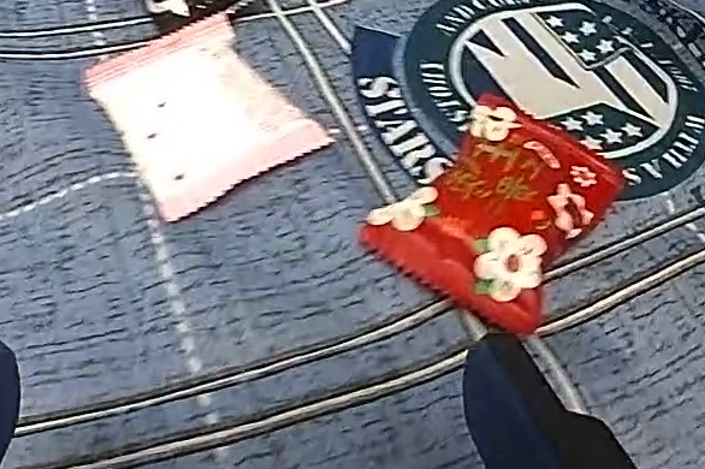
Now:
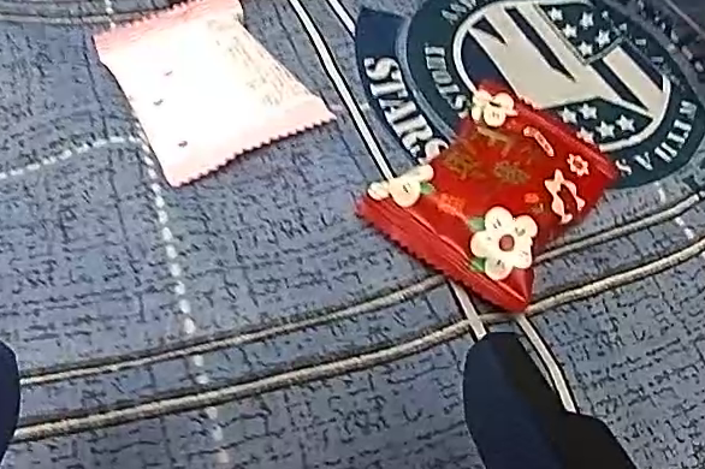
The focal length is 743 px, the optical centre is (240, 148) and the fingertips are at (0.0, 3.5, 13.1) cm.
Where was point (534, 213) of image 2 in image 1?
[540, 230]
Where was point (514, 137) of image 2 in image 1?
[516, 152]
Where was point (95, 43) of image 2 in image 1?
[86, 77]
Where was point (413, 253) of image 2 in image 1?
[418, 278]
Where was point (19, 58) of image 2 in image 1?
[10, 96]
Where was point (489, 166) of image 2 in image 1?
[492, 183]
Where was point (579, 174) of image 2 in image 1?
[585, 186]
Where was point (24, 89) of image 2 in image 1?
[16, 128]
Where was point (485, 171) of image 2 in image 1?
[489, 189]
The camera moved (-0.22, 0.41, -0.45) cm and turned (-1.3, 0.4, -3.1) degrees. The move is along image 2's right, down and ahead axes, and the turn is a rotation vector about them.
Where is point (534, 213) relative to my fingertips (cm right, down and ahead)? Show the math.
Same point in image 1: (540, 230)
Lens distortion: too large to triangulate
Estimated depth ~ 19.0 cm
Right of the camera ~ 8.0 cm
Down from the camera ~ 1.7 cm
Offset = (right, down, depth) - fingertips = (8.0, 1.7, 19.0) - (0.0, 3.5, 13.1) = (8.0, -1.8, 5.9) cm
Between the fingers? no
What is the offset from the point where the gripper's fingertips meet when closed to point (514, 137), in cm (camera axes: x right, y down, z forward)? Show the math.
Same point in image 1: (516, 152)
Lens distortion: too large to triangulate
Estimated depth ~ 21.2 cm
Right of the camera ~ 8.2 cm
Down from the camera ~ -0.3 cm
Offset = (right, down, depth) - fingertips = (8.2, -0.3, 21.2) - (0.0, 3.5, 13.1) = (8.2, -3.8, 8.1) cm
Between the fingers? no
